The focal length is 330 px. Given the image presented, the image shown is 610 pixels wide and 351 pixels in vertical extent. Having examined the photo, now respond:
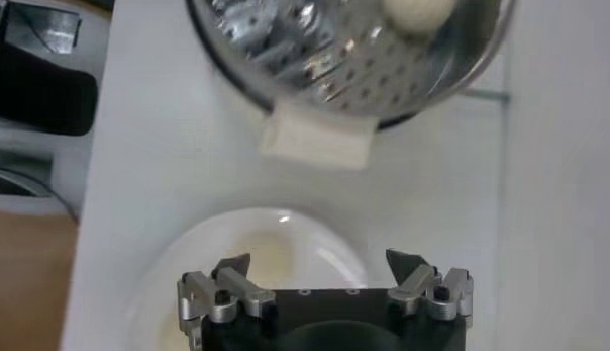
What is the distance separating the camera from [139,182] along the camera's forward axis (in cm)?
41.8

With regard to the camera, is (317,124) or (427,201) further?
(427,201)

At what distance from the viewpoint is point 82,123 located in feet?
2.863

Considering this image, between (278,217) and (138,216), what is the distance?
174 mm

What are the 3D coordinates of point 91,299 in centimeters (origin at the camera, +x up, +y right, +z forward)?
(-14.9, -25.7, 39.4)

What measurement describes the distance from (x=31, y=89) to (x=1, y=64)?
0.241 feet

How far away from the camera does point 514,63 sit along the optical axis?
532mm

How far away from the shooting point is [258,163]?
0.449m

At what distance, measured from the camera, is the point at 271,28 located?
31.7cm

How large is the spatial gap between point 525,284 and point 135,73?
0.602 meters

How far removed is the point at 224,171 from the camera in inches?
17.31

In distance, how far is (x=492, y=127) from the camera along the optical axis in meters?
0.524

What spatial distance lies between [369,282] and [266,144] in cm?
25.7

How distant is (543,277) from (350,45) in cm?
39.3

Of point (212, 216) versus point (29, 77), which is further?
point (29, 77)

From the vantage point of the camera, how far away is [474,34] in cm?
32.0

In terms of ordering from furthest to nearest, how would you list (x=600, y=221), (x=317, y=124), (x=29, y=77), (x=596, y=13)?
1. (x=29, y=77)
2. (x=596, y=13)
3. (x=600, y=221)
4. (x=317, y=124)

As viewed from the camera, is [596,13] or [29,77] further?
[29,77]

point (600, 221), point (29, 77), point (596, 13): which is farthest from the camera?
point (29, 77)

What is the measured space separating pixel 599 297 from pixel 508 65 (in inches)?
14.11

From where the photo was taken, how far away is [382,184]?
481 mm

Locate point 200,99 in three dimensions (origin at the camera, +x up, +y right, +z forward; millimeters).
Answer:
(100, -139, 443)

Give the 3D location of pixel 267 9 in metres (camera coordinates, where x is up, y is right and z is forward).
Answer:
(0.157, -0.036, 0.317)
